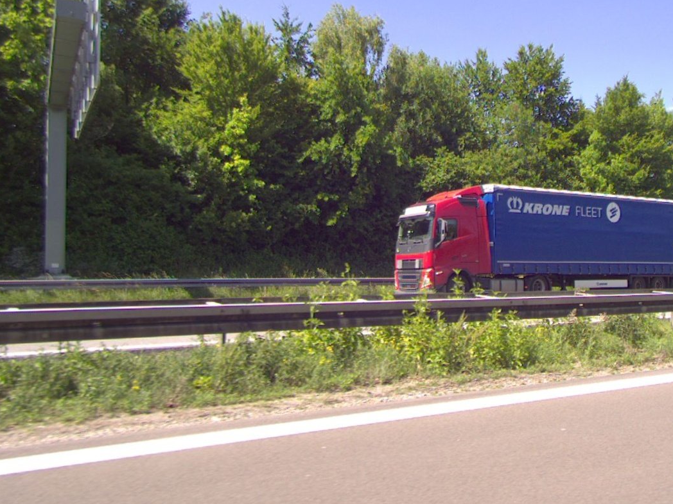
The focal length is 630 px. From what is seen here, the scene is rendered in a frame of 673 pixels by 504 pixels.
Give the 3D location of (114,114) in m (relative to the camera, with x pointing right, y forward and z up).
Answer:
(-10.35, 30.68, 6.21)

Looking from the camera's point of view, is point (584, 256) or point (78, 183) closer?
point (584, 256)

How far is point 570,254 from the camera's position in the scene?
24.3m

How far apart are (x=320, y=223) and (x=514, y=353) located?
25298 mm

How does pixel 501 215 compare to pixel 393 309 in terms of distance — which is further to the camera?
pixel 501 215

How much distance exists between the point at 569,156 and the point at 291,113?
64.4 feet

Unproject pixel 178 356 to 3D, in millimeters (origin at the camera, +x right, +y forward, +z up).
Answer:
(-1737, 7210, -1109)

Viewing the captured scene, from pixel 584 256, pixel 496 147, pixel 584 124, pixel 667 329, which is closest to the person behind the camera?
pixel 667 329

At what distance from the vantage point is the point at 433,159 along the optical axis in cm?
3663

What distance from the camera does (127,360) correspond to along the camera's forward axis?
22.4ft

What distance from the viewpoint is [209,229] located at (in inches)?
1162

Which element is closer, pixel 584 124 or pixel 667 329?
pixel 667 329

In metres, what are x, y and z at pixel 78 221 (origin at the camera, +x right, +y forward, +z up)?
(-10.66, 27.35, 1.23)

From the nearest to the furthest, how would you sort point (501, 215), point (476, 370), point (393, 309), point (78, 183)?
point (476, 370) → point (393, 309) → point (501, 215) → point (78, 183)

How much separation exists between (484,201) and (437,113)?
65.0ft

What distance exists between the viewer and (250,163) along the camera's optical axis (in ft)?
101

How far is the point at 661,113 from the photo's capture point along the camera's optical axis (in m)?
43.4

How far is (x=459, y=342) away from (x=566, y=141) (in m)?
36.8

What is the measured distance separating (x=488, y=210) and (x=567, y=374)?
1601 cm

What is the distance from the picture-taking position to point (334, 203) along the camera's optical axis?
1311 inches

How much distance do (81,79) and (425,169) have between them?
21.1 m

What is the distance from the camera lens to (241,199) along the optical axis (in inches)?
1196

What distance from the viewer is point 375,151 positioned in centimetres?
3209
